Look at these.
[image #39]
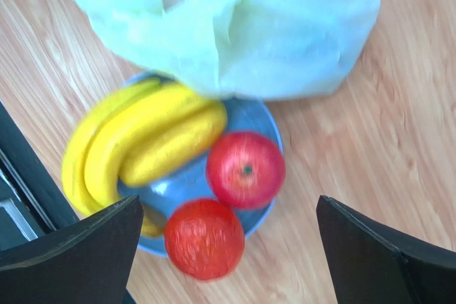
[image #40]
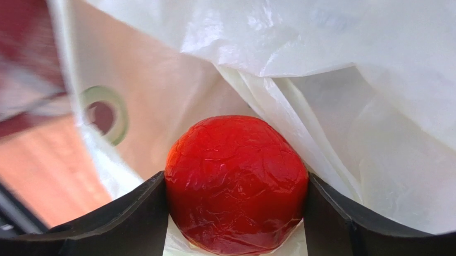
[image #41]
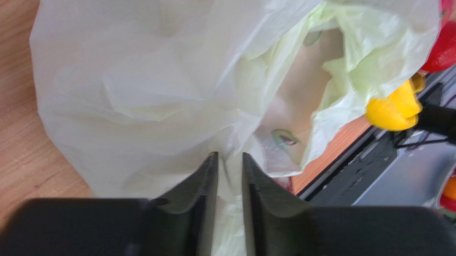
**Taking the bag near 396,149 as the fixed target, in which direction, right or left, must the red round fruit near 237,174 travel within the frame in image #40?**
Right.

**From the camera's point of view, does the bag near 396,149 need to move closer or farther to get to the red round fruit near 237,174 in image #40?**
Closer.

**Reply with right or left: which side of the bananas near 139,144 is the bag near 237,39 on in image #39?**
Right.

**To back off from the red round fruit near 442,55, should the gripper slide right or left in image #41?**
Left.

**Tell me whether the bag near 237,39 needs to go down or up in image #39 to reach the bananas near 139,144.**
Down.

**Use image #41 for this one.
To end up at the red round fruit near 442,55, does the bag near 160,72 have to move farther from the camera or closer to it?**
Farther.

